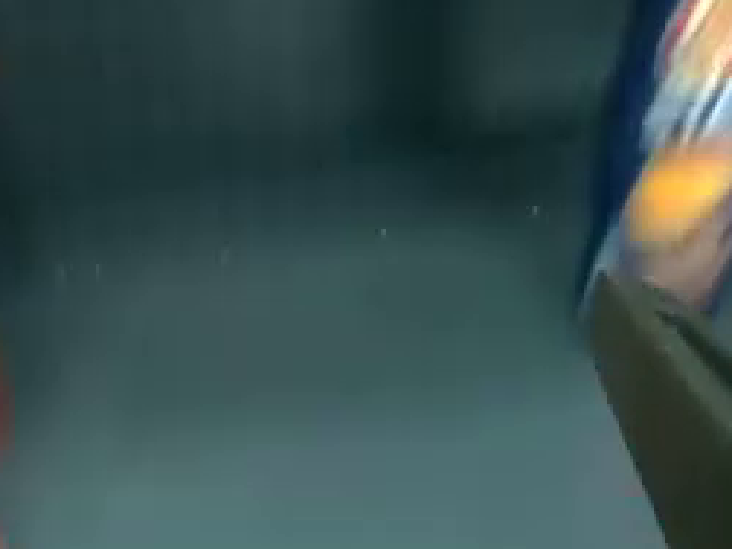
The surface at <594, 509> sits 14.4 inches from the camera.
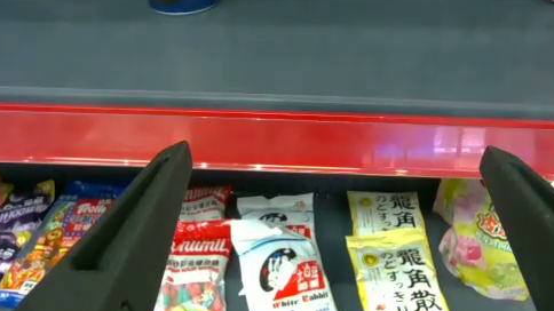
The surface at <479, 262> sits 18.2 inches from the camera.
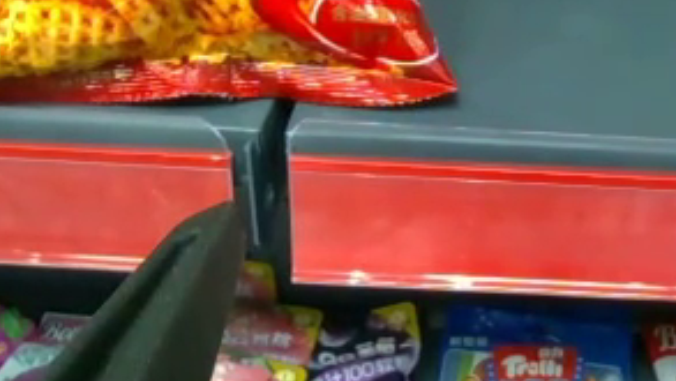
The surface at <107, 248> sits 9.1 inches from the camera.
